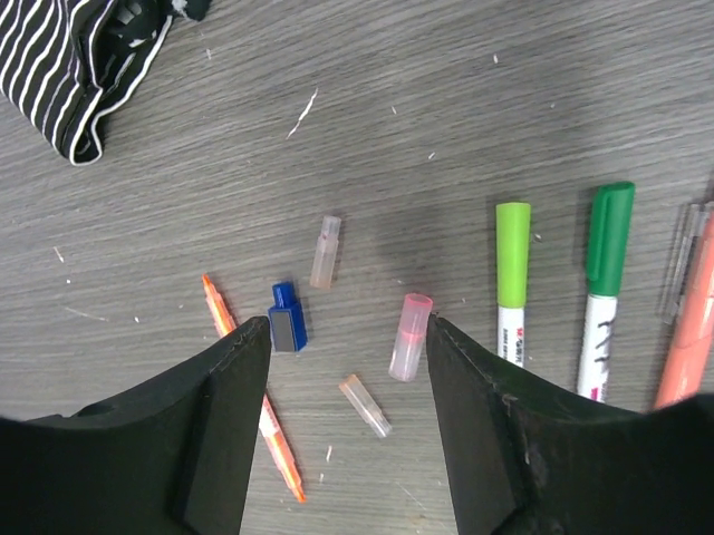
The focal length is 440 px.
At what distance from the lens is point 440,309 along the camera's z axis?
0.196 metres

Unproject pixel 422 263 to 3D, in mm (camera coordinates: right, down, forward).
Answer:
(31, -4, 194)

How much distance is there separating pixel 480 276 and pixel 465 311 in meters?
0.017

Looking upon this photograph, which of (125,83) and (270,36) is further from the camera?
(125,83)

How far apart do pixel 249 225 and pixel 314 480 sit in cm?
14.6

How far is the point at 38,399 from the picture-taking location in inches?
12.32

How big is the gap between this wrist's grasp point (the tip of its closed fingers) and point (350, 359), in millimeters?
73

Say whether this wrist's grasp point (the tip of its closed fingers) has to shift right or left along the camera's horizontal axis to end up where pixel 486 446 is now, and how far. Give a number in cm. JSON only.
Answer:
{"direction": "right", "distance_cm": 2.8}

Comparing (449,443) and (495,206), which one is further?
(495,206)

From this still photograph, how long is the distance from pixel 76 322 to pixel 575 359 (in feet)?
0.943

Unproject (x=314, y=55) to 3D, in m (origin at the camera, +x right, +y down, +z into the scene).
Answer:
(-0.016, -0.094, 0.188)

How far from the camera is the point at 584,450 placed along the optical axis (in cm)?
4.8

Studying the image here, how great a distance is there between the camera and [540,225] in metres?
0.174

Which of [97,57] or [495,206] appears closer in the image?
[495,206]

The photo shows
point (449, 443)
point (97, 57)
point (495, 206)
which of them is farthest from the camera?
point (97, 57)

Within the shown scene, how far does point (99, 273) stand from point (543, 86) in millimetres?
254

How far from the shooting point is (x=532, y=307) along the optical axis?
0.182 meters

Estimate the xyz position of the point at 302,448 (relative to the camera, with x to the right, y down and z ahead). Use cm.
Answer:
(-2.7, 9.7, 24.1)

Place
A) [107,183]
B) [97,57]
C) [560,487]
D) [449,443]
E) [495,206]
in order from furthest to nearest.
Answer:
[107,183]
[97,57]
[495,206]
[449,443]
[560,487]

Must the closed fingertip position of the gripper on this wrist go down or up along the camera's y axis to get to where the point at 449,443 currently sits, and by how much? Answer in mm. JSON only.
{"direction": "down", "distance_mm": 28}

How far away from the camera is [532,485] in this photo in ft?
0.204

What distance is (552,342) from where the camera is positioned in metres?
0.183

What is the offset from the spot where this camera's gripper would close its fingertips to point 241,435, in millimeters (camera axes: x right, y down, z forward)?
(-26, 24, -36)

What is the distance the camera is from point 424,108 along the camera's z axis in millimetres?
178

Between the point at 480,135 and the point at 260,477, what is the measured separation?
221mm

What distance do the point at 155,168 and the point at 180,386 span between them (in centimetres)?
17.6

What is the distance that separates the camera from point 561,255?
0.174m
